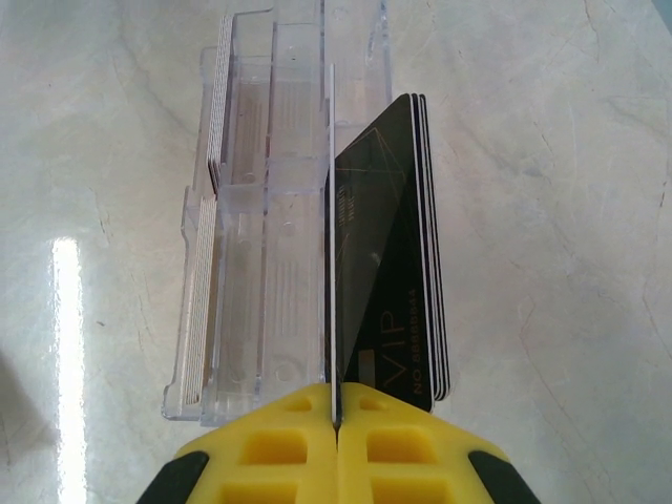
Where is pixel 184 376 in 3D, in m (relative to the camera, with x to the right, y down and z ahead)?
(-0.075, 0.063, 0.210)

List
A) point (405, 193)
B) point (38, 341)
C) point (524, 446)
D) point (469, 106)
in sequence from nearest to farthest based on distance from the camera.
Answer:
point (405, 193) → point (524, 446) → point (38, 341) → point (469, 106)

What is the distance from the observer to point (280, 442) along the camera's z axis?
70 millimetres

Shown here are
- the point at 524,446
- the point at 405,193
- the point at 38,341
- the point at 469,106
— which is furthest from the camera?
the point at 469,106

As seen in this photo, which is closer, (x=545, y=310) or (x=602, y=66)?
(x=545, y=310)

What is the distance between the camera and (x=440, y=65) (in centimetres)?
26.1

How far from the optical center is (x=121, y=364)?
21.4 centimetres

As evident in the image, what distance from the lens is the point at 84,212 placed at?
24.0 centimetres

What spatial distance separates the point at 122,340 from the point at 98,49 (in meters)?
0.198

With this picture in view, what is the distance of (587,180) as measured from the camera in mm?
234

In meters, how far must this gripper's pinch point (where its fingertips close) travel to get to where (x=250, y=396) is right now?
0.126

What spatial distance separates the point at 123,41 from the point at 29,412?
235 millimetres

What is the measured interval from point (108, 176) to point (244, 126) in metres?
0.087

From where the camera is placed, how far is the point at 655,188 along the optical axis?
0.231 m

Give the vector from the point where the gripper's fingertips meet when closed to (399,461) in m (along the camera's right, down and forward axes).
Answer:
(0.010, 0.001, -0.021)

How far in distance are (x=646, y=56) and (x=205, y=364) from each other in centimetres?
32.3

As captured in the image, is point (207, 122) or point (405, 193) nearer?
point (405, 193)

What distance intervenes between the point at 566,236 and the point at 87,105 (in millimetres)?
300

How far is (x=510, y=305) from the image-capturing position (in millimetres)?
215

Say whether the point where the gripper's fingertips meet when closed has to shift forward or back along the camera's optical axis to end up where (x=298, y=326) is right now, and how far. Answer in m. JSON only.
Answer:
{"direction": "forward", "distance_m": 0.123}

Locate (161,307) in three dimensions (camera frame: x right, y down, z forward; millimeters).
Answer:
(-92, 29, 222)

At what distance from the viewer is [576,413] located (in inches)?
7.81

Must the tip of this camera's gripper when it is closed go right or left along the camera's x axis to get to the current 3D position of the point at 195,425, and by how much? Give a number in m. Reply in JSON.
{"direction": "left", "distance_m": 0.069}

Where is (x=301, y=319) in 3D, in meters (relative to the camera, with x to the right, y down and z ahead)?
(-0.015, 0.035, 0.217)

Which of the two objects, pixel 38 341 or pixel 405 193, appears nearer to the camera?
pixel 405 193

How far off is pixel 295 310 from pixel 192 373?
0.061 m

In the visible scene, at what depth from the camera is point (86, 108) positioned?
0.859 ft
